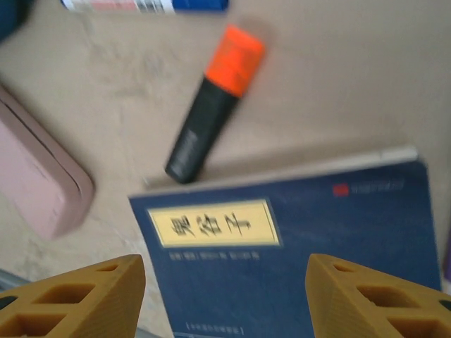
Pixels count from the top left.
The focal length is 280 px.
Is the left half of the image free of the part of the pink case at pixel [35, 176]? no
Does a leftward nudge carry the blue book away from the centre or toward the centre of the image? toward the centre
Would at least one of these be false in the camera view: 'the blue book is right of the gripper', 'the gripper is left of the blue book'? no
